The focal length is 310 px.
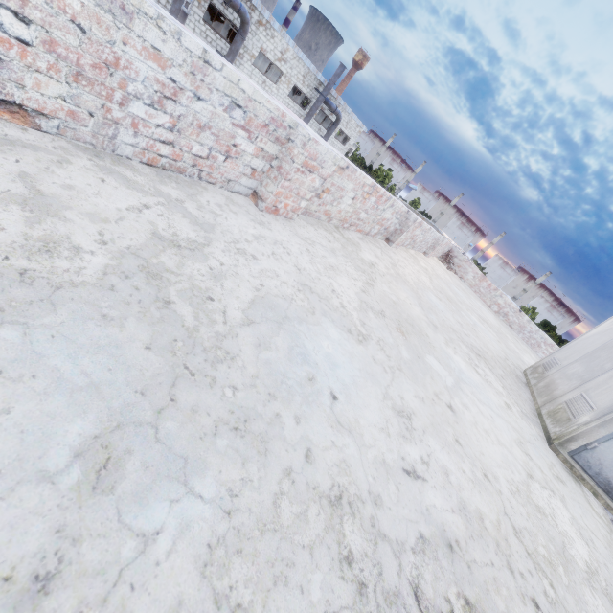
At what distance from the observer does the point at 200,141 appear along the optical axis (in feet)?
7.23

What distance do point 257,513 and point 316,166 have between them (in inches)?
110

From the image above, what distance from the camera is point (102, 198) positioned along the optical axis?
156 centimetres

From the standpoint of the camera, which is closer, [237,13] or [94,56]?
[94,56]

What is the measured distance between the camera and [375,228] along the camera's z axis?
5.87m

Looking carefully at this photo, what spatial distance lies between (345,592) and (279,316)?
1.27 metres

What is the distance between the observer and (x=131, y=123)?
6.02 feet

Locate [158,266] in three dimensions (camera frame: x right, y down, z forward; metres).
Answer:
(-0.72, -0.19, 1.48)

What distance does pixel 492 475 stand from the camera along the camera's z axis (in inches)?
90.7

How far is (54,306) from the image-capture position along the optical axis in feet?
3.34

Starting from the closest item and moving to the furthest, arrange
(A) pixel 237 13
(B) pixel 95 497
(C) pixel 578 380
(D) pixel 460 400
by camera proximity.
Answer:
(B) pixel 95 497 → (D) pixel 460 400 → (C) pixel 578 380 → (A) pixel 237 13

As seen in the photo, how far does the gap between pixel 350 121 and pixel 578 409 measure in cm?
3609

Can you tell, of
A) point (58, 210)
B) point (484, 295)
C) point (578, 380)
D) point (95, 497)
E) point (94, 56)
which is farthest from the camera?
point (484, 295)

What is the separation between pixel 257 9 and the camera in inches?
766

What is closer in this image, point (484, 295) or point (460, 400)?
point (460, 400)

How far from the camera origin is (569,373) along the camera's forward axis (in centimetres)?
528

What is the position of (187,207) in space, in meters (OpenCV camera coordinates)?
(-0.80, -0.67, 2.07)

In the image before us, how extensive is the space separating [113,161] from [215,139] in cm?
73

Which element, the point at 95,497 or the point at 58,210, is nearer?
the point at 95,497

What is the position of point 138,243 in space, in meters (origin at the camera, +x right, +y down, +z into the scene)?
(-0.82, -0.31, 1.50)

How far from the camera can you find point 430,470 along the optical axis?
5.92 feet

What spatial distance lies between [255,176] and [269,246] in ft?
2.57

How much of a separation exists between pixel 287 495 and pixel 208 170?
2330mm
